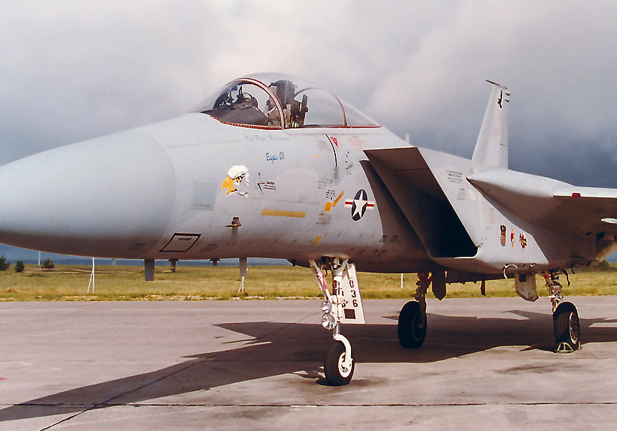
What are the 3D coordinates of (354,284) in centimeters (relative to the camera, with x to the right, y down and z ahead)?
(53, 80, 693)

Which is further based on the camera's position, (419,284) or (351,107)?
(419,284)

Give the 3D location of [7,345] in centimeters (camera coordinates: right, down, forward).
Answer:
(-520, 225, 1025)

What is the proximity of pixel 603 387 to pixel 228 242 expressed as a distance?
451cm

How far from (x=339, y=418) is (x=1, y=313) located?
14199 millimetres

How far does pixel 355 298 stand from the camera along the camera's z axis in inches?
270

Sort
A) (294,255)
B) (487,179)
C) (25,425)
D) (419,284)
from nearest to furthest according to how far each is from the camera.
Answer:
(25,425) < (294,255) < (487,179) < (419,284)

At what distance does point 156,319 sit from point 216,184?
10.5m

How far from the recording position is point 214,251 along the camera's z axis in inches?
203

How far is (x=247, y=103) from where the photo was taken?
226 inches

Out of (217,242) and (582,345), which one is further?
(582,345)

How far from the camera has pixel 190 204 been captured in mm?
4672

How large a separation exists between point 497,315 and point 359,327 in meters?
4.38

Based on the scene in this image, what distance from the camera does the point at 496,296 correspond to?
74.9 ft

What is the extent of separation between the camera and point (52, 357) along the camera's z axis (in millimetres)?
9003

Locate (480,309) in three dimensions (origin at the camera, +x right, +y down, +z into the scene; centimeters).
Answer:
(490, 268, 1725)

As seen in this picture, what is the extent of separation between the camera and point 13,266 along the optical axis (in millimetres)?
46120

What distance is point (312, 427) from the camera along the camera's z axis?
16.1 feet

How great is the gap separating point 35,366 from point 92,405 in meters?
2.95

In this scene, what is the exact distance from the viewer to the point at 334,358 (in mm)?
6552

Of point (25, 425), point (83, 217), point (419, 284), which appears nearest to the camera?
point (83, 217)

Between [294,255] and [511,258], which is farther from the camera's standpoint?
[511,258]

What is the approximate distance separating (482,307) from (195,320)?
869cm
